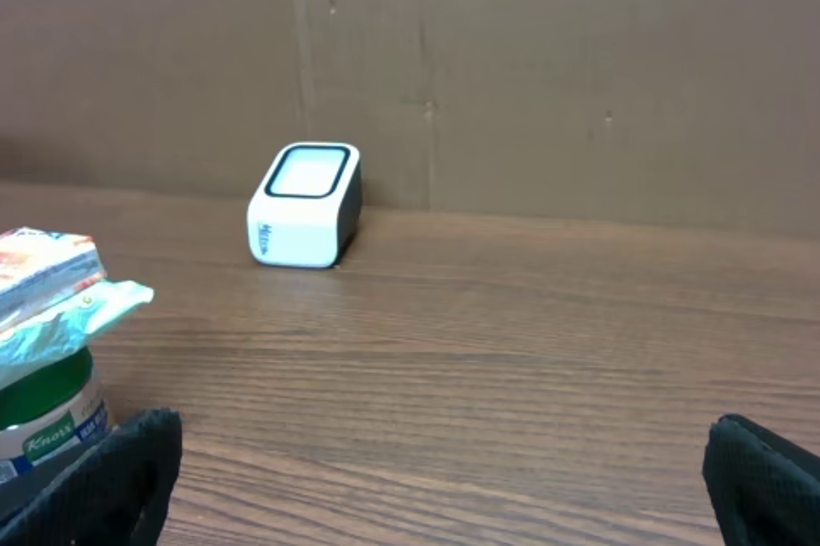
Q: How far apart sideways are the gripper tips and the green-and-white tub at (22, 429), and in what direction (centimeters)? A rough figure will do. Don't use digits.
A: Twenty-one centimetres to the left.
Q: Tell me the sideways offset of the scanner relative to the end effector. (Unit: centimeters) A rough figure will do. Don't use digits.
A: Thirteen centimetres to the left.
Q: Are my fingertips within 40 centimetres of the packet?
A: Yes.
Q: depth of the green-and-white tub
(Unit: centimeters) A rough figure will do. Don't use digits.
A: Twenty-seven centimetres.
Q: From the tips of the fingers, how far forward along the approach axis is the scanner (centimeters)? A rough figure will do. Don't use digits.
A: Forty-one centimetres.
